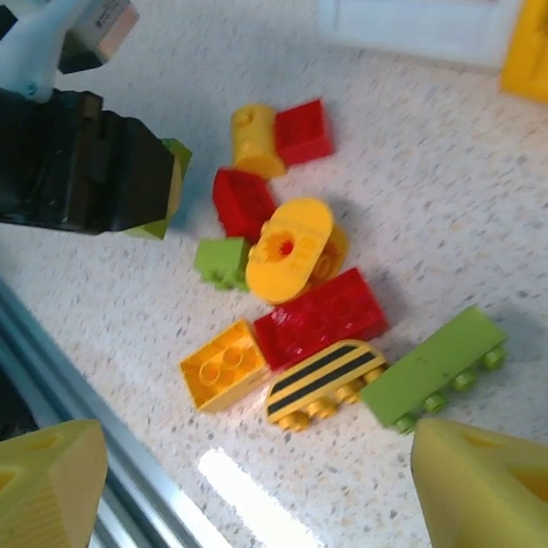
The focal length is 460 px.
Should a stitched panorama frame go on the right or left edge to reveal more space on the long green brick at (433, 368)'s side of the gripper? right
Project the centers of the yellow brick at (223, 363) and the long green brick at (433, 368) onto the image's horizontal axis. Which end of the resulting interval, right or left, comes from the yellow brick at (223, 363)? left
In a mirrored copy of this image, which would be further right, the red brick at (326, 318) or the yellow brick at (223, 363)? the yellow brick
